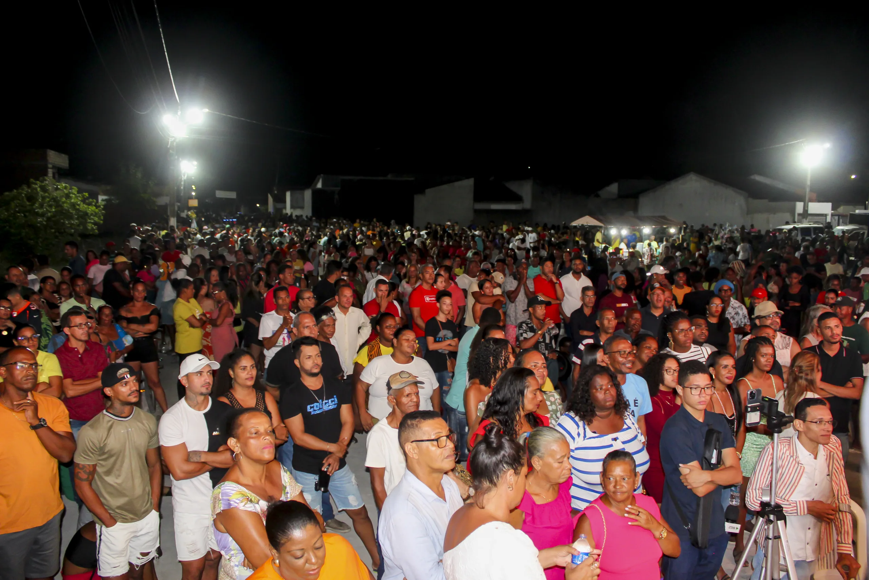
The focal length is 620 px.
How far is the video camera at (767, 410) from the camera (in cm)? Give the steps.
Endpoints: (746, 417), (793, 417)
Actual size ≈ 30.8 cm
Size in the image = 793 − 746 = 47 px
Distance = focal length × actual size ÷ size in the image = 620 × 30.8 ÷ 47 = 406.3 cm
